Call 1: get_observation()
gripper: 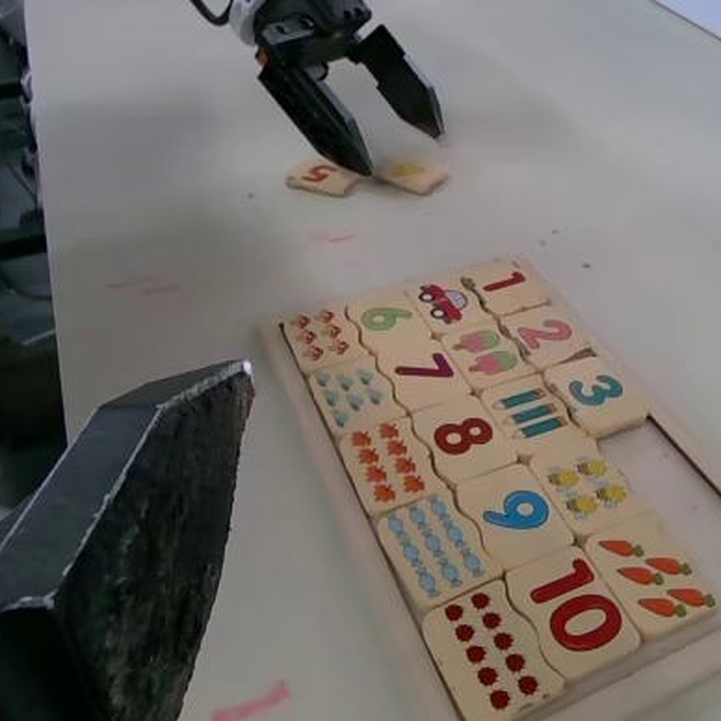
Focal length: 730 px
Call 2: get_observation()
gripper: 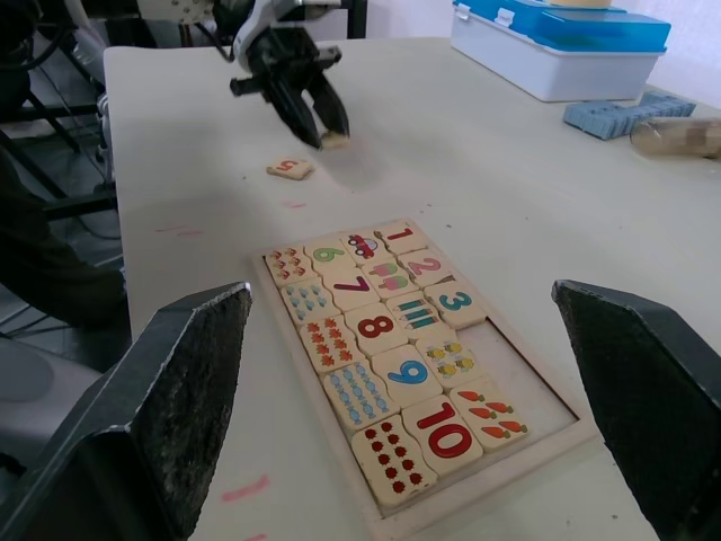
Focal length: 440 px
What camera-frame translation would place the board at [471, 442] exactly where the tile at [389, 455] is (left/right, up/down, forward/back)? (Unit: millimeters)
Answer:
39 millimetres left, then 3 millimetres down, then 7 millimetres back
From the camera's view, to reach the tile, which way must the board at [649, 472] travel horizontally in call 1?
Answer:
Left
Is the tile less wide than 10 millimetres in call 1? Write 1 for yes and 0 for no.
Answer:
0
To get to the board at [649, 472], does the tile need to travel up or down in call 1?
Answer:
Up
